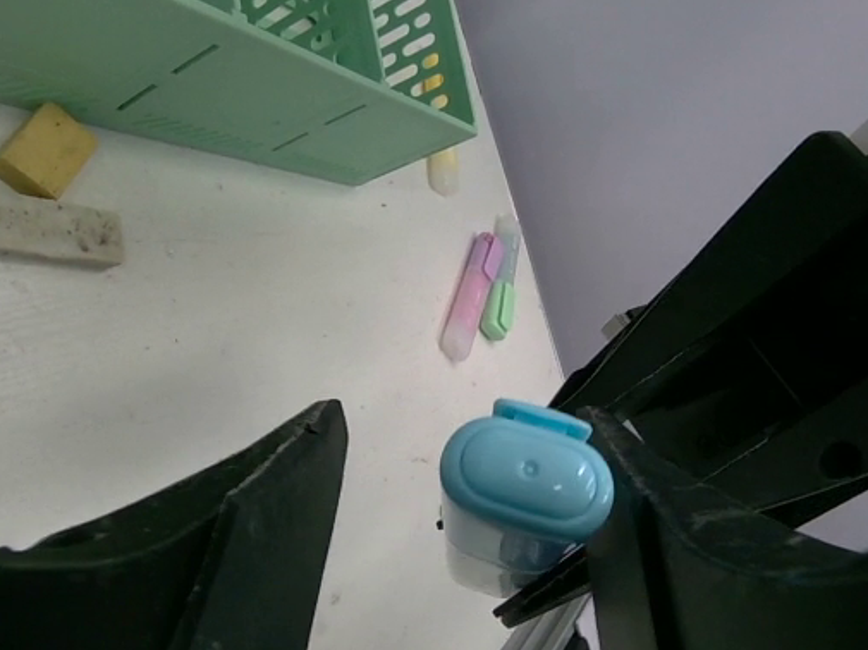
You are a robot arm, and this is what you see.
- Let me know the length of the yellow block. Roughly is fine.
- 34 mm.
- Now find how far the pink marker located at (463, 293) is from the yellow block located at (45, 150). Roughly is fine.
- 284 mm.
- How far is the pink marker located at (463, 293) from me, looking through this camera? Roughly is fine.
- 482 mm.
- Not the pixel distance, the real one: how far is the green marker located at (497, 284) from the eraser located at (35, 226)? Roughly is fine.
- 332 mm.
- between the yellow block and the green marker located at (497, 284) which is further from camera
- The green marker.
